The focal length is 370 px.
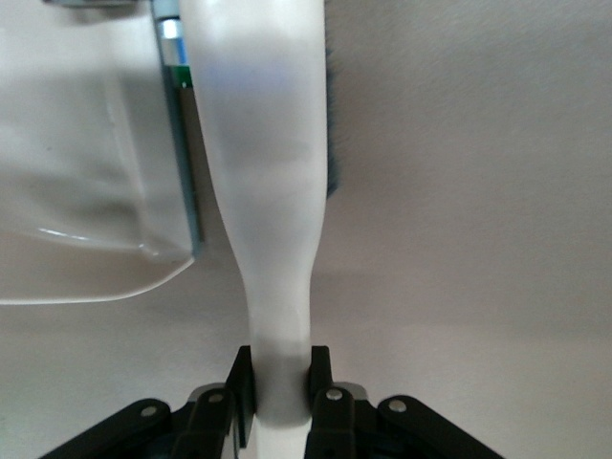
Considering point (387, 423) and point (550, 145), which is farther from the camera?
point (550, 145)

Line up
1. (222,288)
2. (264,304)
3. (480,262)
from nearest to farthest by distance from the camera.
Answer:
(264,304) → (480,262) → (222,288)

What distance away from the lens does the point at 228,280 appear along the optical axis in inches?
7.88

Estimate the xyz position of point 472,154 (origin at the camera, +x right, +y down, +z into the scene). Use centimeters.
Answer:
(7.1, -3.3, 15.9)

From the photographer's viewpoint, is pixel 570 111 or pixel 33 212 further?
pixel 33 212

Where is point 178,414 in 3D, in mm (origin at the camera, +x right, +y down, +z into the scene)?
(-41, 58, 116)

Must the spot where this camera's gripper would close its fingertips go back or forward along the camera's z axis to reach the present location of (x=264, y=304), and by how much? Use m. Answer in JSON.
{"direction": "back", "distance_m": 0.025}

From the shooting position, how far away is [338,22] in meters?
0.142

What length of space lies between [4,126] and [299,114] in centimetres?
14.6

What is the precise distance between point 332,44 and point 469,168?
78 millimetres

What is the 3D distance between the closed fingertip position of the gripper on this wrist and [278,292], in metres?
0.045

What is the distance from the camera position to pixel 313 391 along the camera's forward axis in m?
0.126

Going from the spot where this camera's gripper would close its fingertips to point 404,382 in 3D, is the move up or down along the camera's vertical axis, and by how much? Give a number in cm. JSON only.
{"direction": "down", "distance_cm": 3.1}

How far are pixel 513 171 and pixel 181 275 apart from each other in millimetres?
172

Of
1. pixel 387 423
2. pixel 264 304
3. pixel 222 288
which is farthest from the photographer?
pixel 222 288

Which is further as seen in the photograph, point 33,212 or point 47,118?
point 33,212

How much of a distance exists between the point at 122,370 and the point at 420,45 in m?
0.251

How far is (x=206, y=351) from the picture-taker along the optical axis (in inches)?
8.81

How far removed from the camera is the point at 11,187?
18.3 centimetres

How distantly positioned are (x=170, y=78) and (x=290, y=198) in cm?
7.9

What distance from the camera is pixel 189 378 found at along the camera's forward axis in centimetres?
23.5

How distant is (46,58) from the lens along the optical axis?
156 mm

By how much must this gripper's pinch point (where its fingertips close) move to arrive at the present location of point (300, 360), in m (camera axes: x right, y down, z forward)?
(0.008, -0.010, -0.020)

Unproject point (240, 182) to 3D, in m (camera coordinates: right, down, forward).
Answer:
(-0.023, -0.017, 0.127)

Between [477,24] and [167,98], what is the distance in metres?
0.127

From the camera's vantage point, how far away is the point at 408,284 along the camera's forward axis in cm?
19.1

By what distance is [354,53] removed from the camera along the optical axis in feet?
0.479
